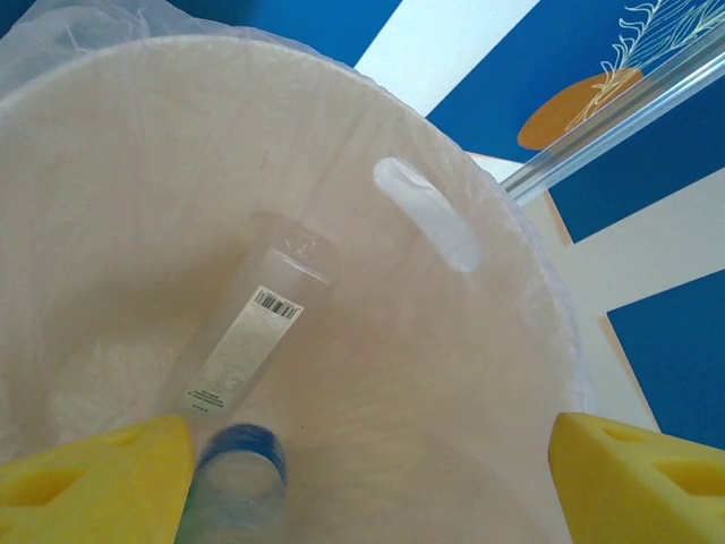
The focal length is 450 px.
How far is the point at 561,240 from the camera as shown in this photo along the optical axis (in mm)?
685

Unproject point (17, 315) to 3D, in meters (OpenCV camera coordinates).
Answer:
(-0.147, 0.019, 0.187)

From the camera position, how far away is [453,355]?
27.8 centimetres

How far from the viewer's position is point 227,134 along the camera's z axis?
0.236m

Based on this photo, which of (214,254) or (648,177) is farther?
(648,177)

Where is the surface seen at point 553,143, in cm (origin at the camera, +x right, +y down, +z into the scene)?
(27.9, -18.7, 64.9)

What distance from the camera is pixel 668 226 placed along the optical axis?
57.1 cm

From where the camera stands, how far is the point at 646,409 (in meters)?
0.596

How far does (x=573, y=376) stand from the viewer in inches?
8.73

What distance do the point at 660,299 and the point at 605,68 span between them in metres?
0.302

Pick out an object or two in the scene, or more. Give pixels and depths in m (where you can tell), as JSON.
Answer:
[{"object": "blurred blue-capped bottle", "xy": [238, 476]}, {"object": "bin", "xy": [476, 363], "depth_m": 0.265}]

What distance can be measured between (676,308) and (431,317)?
45.4 centimetres

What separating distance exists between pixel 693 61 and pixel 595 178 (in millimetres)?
174

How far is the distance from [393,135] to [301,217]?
0.088 m

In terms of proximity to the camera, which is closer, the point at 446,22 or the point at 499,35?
the point at 446,22

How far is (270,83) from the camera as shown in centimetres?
21.6

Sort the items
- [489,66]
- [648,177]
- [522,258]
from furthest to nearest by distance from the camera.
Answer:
[648,177] > [489,66] > [522,258]

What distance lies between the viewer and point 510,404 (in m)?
0.242
